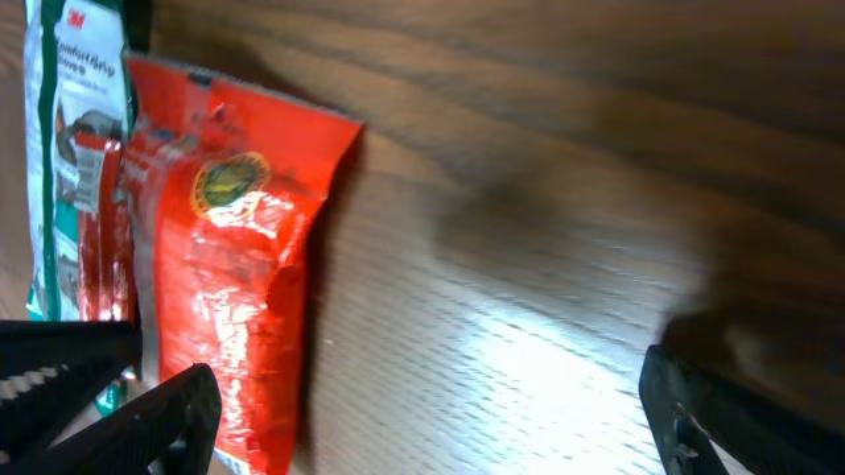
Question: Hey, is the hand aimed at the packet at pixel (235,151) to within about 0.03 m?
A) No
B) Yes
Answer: A

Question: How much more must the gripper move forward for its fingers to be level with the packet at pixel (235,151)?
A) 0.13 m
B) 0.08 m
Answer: B

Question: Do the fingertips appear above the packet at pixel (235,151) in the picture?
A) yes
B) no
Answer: B

